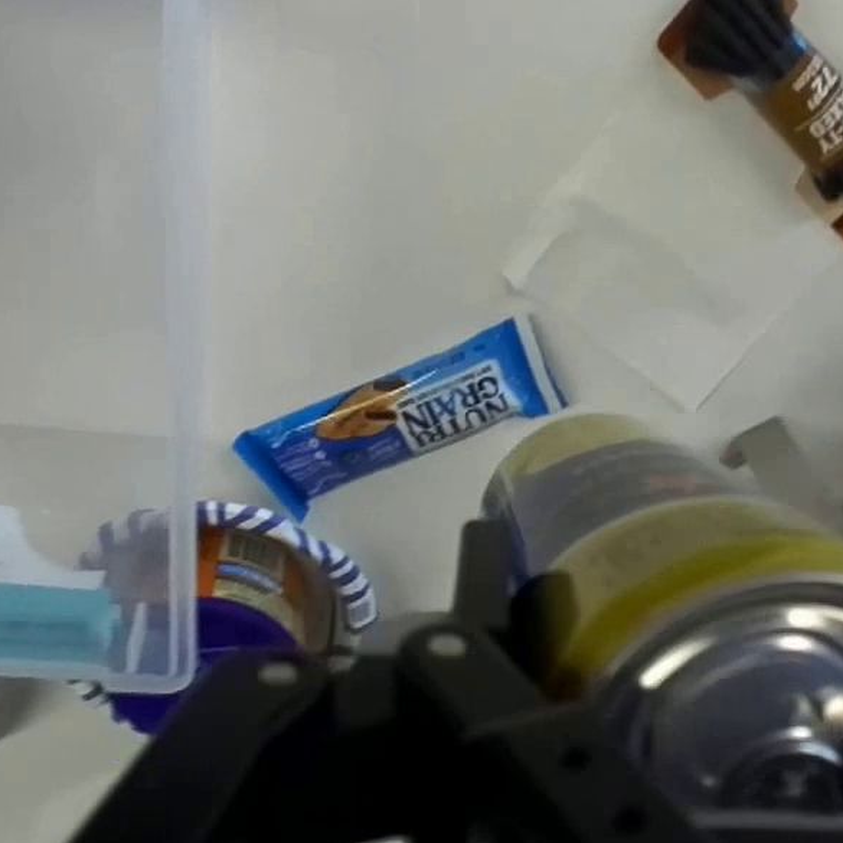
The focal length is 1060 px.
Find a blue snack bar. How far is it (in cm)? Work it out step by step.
Position in the image: (401, 409)
Edge pixels: (260, 481), (545, 359)
Apparent span = √((545 - 260)² + (481 - 359)²) = 310 px
Physical span ≈ 13.9 cm
Depth = focal length × physical span / apparent span = 1060 × 13.9 / 310 = 47.5 cm
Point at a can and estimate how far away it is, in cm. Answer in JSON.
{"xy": [676, 506], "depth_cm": 14.4}
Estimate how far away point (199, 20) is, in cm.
37.8
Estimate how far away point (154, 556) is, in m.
0.414
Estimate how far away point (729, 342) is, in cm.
47.6
